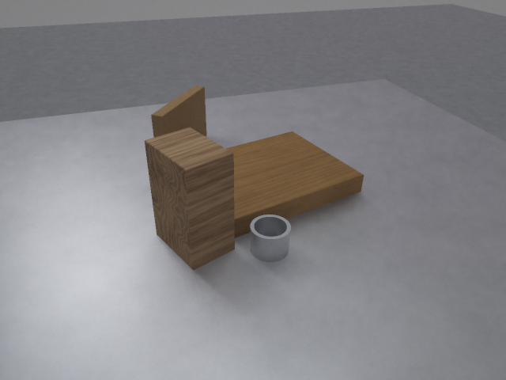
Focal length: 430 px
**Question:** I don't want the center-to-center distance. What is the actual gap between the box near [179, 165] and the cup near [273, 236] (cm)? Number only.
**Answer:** 1.8

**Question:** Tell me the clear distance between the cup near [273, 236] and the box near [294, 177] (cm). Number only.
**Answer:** 1.5

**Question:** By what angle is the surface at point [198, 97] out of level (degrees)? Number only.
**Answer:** 89

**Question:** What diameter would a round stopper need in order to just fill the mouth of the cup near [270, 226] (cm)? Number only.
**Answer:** 3.7

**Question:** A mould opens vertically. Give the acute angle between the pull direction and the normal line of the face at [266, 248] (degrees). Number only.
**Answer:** 89

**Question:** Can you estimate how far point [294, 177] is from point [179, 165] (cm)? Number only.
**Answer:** 21.7

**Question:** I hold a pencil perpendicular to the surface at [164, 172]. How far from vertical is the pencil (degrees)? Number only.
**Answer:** 90

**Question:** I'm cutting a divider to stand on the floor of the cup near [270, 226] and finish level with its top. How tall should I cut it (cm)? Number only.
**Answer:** 2.7

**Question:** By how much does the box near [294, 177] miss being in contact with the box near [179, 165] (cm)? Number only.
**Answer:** 0.9

